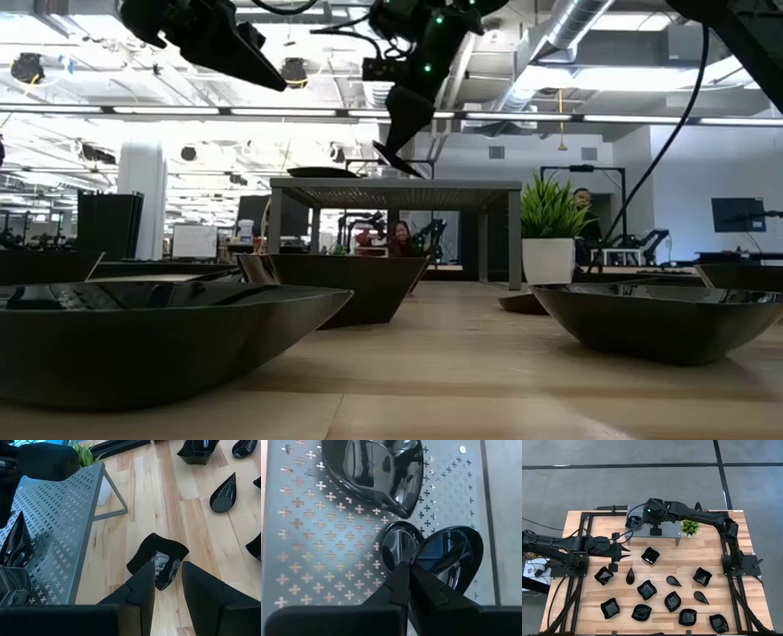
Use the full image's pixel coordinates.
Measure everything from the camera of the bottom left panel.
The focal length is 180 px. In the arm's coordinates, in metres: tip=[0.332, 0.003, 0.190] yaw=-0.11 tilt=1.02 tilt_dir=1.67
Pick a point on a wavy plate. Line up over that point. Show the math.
Wavy plate: at (158, 557)
Spot straight below the gripper: (205, 626)
Error right in the image ≈ -0.066 m
Error up in the image ≈ 0.123 m
Image right, in the arm's axes = (cos(yaw), sin(yaw)) = (cos(-0.11), sin(-0.11)) = (0.994, -0.110)
Image up, in the arm's axes = (-sin(yaw), cos(yaw)) = (0.110, 0.994)
Move = error right × image right + error up × image up = -0.066 × (0.994, -0.110) + 0.123 × (0.110, 0.994) = (-0.052, 0.130) m
Goal = tip + move = (0.332, 0.003) + (-0.052, 0.130) = (0.280, 0.133) m
Distance to move = √((-0.052)² + 0.130²) = 0.140 m
Lined up already (within 0.02 m)? 0.140 ≥ 0.02, so no
